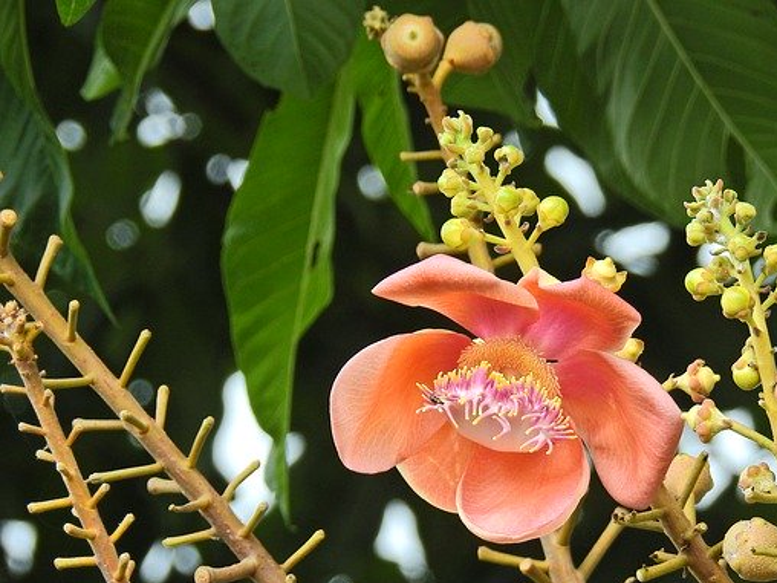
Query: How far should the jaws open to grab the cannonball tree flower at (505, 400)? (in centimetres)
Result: approx. 8.9 centimetres
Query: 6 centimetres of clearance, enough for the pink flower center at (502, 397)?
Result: yes
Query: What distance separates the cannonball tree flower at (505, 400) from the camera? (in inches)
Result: approx. 24.3 inches
